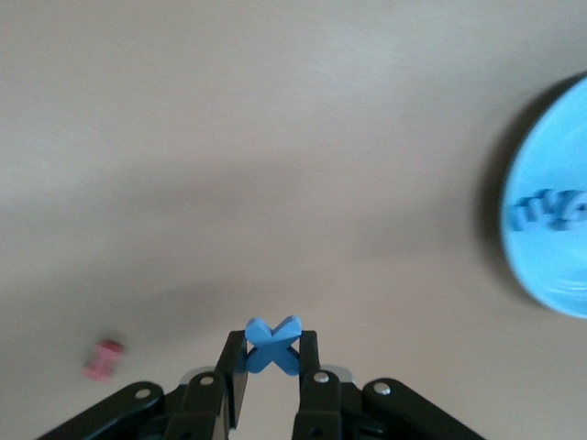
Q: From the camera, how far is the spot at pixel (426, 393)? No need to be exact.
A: about 12 inches
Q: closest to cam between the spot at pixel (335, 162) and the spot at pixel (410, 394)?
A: the spot at pixel (410, 394)
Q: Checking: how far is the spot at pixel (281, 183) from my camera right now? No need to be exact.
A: about 10 inches
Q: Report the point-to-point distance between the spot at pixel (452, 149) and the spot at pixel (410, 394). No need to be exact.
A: about 8 inches
